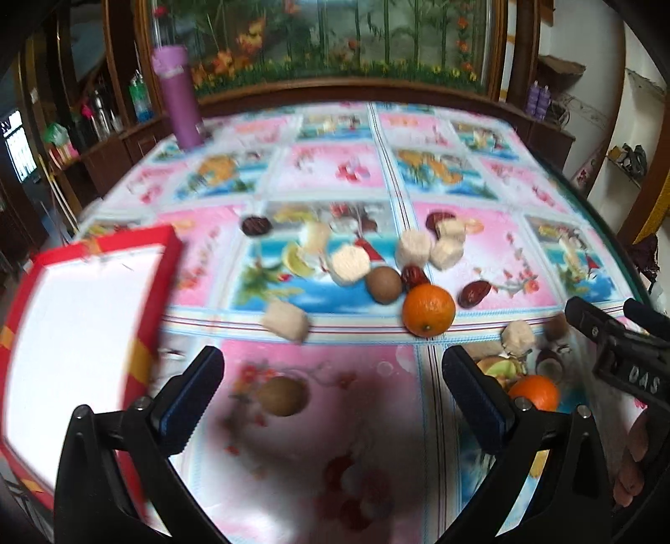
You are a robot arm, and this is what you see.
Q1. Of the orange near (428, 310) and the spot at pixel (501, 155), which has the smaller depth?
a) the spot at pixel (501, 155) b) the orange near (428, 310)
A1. b

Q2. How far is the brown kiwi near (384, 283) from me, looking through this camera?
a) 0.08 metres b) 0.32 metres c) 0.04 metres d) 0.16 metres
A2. d

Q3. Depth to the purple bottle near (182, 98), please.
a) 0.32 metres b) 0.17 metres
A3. a

